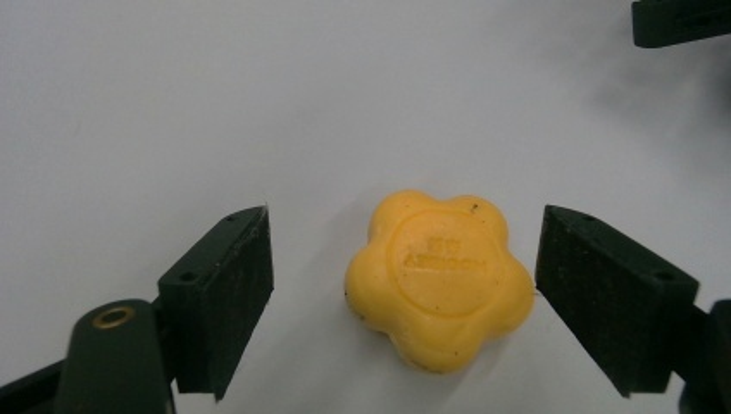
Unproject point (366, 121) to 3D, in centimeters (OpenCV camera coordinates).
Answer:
(0.0, -4.5, 19.5)

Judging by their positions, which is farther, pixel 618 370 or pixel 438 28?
pixel 438 28

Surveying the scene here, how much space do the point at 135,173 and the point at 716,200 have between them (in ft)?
0.914

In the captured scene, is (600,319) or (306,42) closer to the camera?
(600,319)

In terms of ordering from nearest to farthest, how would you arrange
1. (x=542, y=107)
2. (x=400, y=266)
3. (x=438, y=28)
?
(x=400, y=266) < (x=542, y=107) < (x=438, y=28)

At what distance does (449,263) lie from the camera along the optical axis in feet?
0.403

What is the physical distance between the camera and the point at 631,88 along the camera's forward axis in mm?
215

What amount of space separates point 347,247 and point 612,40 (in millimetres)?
218

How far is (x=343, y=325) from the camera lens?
0.479 feet

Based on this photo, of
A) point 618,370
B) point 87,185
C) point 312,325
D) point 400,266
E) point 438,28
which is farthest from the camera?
point 438,28

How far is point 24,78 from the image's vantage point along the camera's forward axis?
199 millimetres

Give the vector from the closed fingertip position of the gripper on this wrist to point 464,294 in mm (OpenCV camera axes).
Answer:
(22, 20, 5)

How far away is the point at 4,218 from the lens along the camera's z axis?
16.1 cm

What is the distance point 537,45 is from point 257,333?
22.6cm

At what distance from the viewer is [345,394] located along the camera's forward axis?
0.134 meters

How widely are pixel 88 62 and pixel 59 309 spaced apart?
0.140 m

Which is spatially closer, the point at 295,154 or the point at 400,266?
the point at 400,266

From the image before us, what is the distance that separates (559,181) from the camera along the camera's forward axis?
0.597ft

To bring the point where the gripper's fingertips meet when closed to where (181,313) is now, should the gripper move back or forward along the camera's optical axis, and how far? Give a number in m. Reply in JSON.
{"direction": "back", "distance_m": 0.048}

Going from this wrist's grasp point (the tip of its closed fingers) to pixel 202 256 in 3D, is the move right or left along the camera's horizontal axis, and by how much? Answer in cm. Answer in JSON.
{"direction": "left", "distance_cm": 4.2}

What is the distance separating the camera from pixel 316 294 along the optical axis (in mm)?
151

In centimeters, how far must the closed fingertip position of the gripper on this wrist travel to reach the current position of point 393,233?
1.4

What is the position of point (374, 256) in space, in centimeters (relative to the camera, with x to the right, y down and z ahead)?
(0.3, 1.6, 12.4)

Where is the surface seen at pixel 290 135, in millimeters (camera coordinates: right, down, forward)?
(-38, -36, 188)

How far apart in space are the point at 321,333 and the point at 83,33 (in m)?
0.224

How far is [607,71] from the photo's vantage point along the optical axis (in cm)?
22.1
